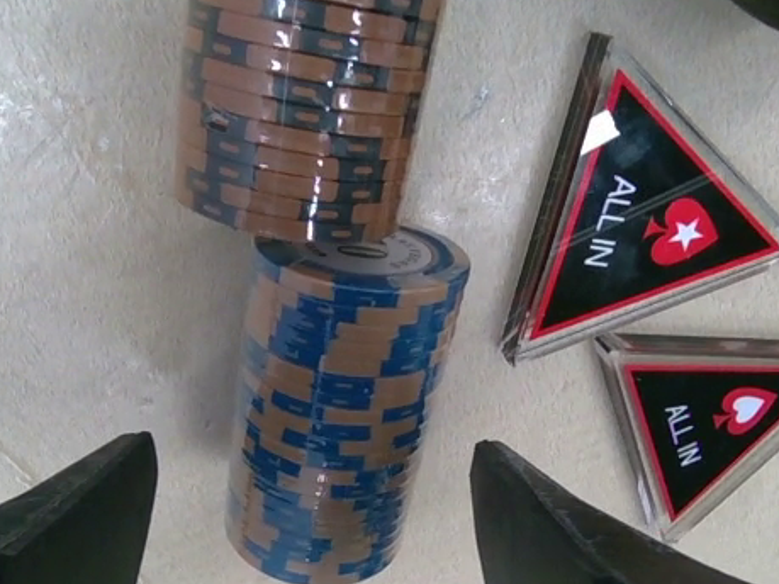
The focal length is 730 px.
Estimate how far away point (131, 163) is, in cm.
14.2
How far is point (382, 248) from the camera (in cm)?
12.7
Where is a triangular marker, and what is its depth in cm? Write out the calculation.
Position in the image: (655, 230)
Opposite edges: (506, 324), (705, 139)
Size in pixels = sqrt((705 - 506)^2 + (324 - 139)^2) = 272 px
True size ≈ 5.5 cm
Depth = focal length * true size / size in pixels = 730 * 5.5 / 272 = 14.8 cm
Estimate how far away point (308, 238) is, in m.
0.112
